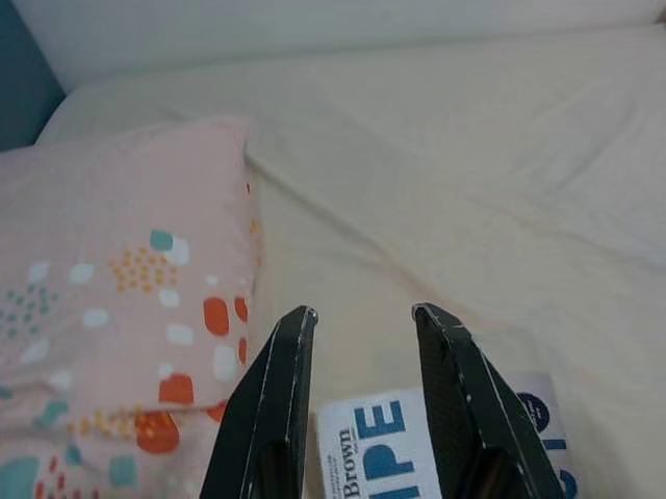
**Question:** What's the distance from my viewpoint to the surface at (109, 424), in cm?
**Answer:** 28.4

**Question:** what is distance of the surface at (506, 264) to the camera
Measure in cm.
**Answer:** 50.4

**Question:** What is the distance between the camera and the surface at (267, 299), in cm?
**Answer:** 49.1

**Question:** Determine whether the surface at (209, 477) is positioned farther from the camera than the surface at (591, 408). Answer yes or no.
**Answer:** No.

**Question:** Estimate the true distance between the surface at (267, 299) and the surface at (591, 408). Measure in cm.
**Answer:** 34.2

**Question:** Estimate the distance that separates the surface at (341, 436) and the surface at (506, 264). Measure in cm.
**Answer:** 28.3

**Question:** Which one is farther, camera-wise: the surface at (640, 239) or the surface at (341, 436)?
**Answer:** surface at (640, 239)

